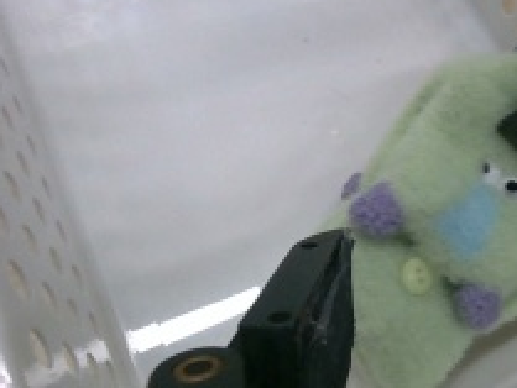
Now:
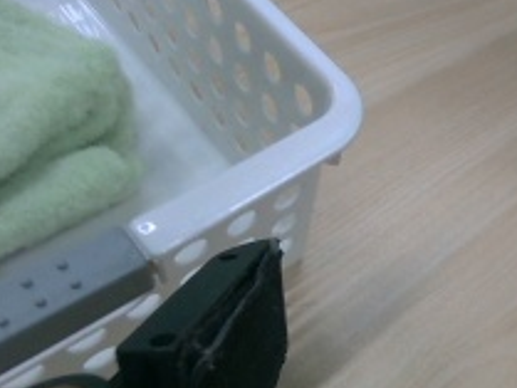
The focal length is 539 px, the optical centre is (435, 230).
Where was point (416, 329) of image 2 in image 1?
out of view
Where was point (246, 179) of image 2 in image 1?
out of view
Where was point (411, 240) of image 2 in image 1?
out of view
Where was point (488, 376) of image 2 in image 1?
out of view
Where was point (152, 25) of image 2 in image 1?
out of view
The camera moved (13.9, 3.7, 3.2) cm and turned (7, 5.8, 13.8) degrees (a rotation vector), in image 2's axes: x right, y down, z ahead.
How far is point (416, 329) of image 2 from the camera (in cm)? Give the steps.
In image 1: out of view, so can't triangulate
Estimated depth ≈ 19.9 cm
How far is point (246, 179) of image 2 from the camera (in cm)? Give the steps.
In image 1: out of view, so can't triangulate
Estimated depth ≈ 11.7 cm
